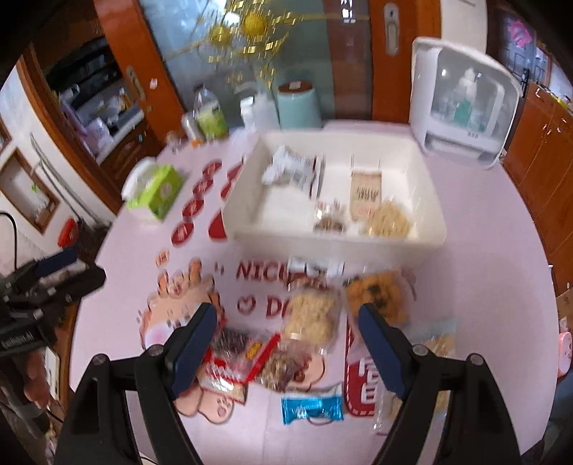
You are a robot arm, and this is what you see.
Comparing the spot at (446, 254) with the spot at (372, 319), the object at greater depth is the spot at (446, 254).
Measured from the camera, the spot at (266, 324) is 299 mm away.
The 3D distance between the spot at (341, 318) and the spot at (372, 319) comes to 205 mm.
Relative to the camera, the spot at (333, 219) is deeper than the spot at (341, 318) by 62 mm.
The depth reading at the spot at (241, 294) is 329 mm.
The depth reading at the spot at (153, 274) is 377 mm.
